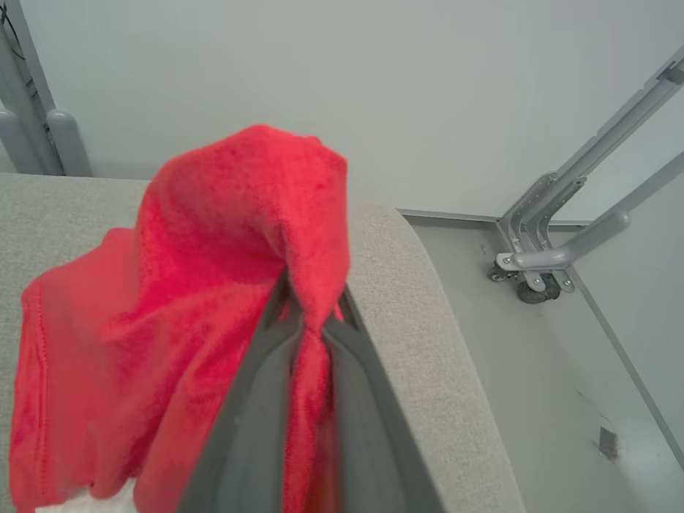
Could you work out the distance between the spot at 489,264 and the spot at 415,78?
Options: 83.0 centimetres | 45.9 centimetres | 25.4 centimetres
45.9 centimetres
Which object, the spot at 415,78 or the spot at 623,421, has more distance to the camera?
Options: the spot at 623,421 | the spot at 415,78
the spot at 623,421
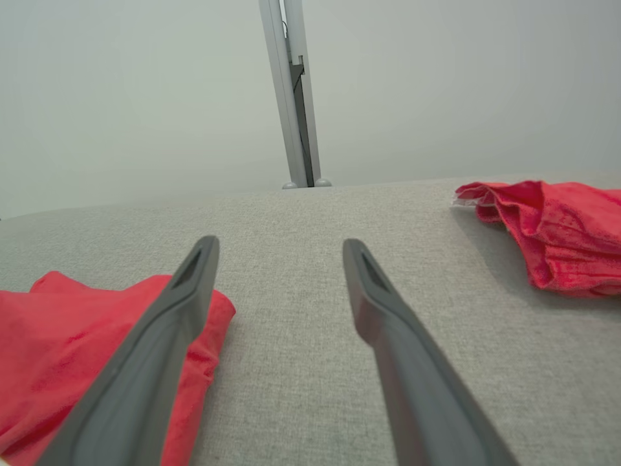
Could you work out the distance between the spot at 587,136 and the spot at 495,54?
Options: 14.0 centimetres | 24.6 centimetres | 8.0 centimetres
24.6 centimetres
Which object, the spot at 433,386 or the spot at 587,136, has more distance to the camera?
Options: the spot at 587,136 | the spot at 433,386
the spot at 587,136
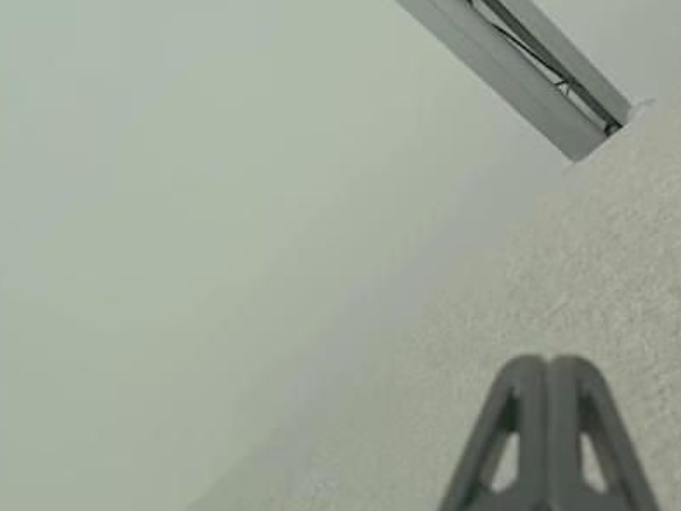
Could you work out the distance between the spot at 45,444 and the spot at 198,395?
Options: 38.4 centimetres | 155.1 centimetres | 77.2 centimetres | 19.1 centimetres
19.1 centimetres
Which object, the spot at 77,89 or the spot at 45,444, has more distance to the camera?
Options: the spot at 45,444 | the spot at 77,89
the spot at 45,444
